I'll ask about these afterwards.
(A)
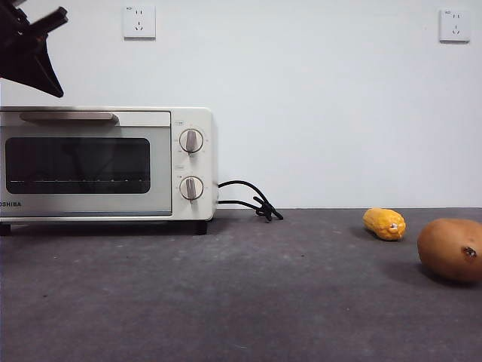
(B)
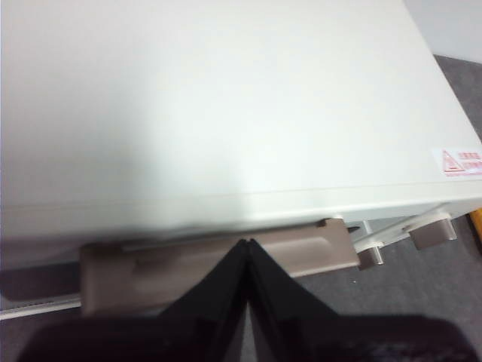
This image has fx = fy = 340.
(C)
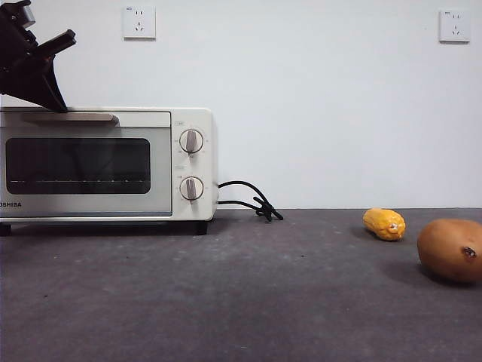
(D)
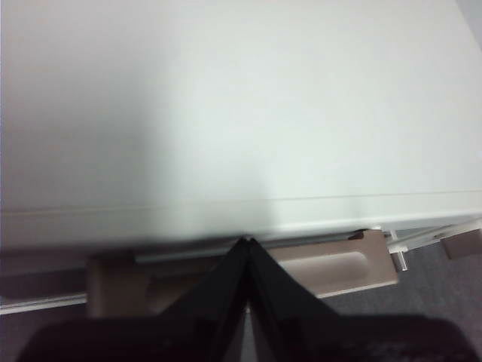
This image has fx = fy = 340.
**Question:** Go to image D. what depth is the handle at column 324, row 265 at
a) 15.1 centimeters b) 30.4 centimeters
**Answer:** a) 15.1 centimeters

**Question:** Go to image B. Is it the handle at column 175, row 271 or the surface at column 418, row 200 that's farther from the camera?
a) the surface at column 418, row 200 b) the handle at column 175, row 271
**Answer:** a) the surface at column 418, row 200

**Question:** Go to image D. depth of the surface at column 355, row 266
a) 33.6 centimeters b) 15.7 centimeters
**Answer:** b) 15.7 centimeters

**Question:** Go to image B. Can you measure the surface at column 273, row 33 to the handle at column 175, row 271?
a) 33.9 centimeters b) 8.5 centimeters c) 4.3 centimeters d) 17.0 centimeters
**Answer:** d) 17.0 centimeters

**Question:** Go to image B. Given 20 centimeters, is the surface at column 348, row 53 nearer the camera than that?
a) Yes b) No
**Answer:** b) No

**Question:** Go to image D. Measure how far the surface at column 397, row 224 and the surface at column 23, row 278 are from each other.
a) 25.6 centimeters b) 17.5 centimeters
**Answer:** b) 17.5 centimeters

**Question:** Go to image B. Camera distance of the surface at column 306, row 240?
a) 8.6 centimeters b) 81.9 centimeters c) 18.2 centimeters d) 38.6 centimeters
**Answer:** c) 18.2 centimeters

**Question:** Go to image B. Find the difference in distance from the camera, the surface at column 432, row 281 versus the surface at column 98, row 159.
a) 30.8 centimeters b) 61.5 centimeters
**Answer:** a) 30.8 centimeters

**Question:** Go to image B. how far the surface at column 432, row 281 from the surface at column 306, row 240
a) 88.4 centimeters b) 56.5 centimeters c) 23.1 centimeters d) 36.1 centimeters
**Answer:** d) 36.1 centimeters

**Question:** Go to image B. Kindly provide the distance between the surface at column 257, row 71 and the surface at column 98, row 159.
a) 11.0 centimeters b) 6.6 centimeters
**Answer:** a) 11.0 centimeters

